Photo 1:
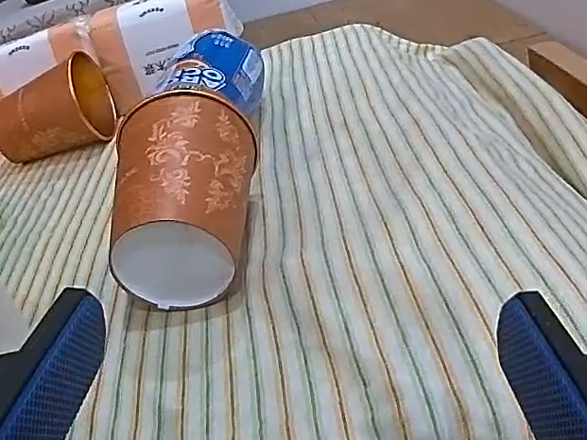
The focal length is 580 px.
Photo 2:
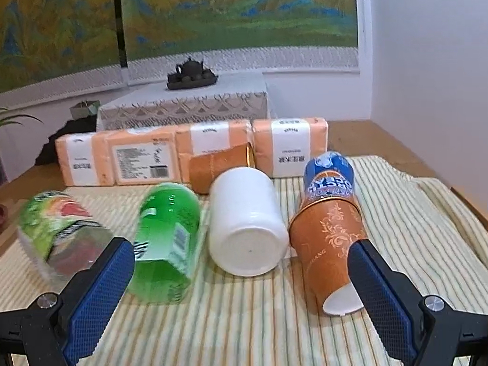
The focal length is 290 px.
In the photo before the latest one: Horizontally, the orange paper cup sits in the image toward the left.
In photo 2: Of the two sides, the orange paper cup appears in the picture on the right.
